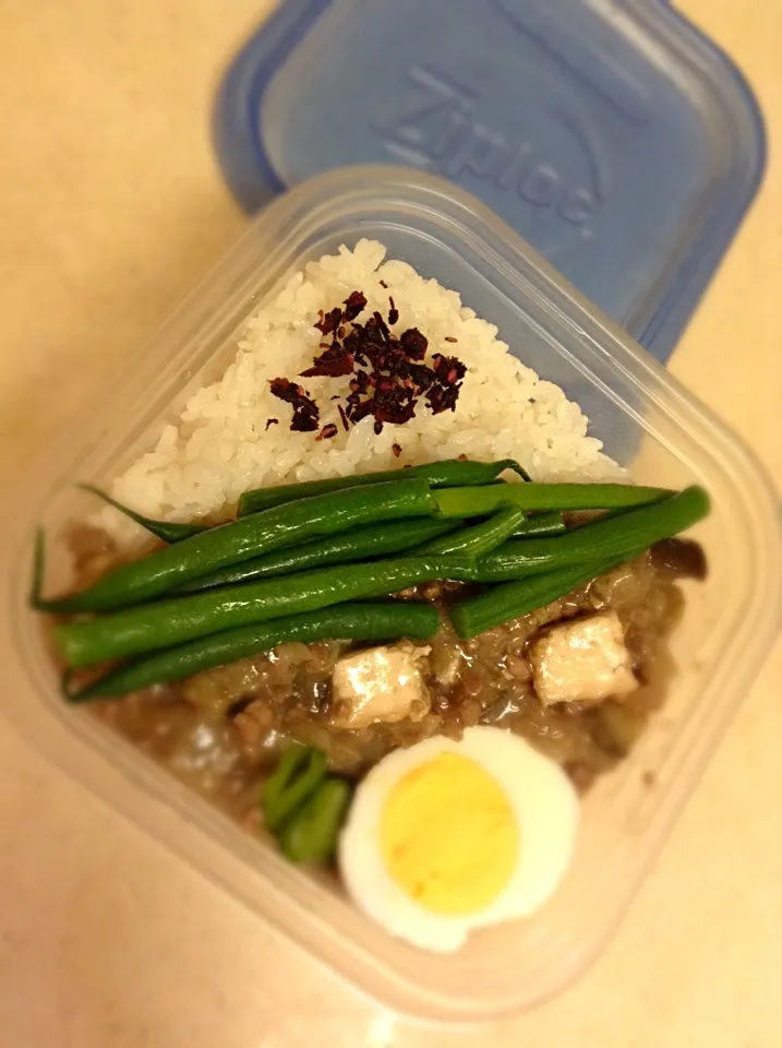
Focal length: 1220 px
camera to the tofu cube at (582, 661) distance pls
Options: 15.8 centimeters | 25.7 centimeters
25.7 centimeters
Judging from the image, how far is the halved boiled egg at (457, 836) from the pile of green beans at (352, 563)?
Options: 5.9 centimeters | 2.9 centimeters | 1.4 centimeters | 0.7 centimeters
5.9 centimeters
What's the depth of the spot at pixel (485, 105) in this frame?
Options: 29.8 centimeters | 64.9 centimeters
29.8 centimeters
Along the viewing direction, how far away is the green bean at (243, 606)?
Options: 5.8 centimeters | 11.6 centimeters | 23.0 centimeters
23.0 centimeters
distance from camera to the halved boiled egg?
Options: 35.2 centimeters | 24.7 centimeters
24.7 centimeters
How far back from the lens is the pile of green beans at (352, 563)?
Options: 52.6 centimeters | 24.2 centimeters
24.2 centimeters
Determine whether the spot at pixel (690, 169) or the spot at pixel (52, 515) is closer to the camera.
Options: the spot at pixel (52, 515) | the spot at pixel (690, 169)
the spot at pixel (52, 515)
